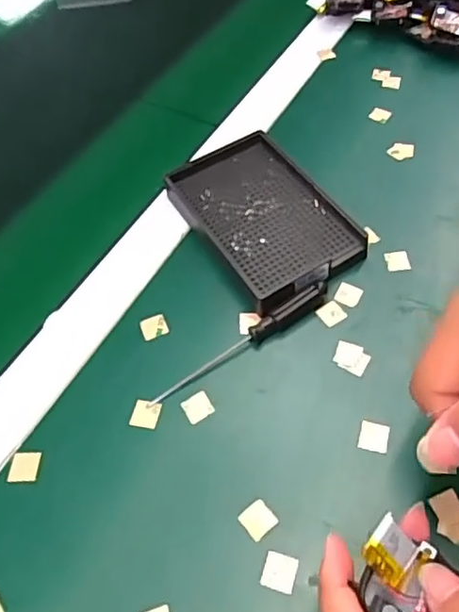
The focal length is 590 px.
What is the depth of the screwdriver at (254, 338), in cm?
37.1
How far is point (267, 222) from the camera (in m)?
0.419
